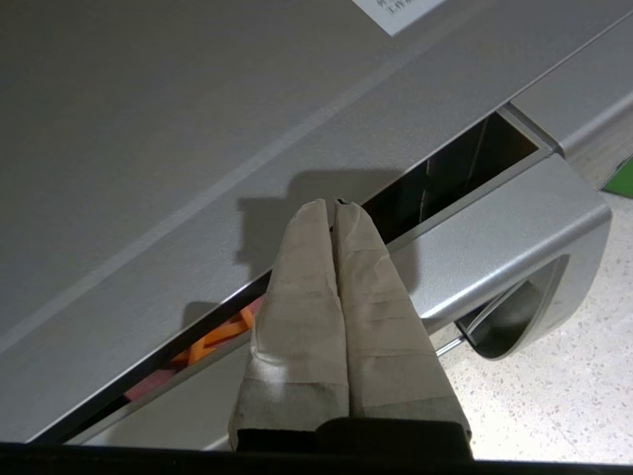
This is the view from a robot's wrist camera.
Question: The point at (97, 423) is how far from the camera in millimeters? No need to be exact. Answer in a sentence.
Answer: I'd estimate 140mm.

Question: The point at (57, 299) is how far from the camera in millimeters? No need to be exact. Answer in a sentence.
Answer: I'd estimate 154mm.

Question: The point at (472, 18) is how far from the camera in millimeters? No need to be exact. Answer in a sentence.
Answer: I'd estimate 164mm.

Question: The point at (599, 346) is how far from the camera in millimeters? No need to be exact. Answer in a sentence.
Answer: I'd estimate 367mm.

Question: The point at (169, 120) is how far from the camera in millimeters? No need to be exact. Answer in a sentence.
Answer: I'd estimate 174mm.

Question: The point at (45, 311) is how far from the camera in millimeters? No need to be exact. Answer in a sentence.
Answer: I'd estimate 153mm.

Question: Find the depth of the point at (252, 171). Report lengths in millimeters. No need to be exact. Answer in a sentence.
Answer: The point at (252, 171) sits about 156mm away.

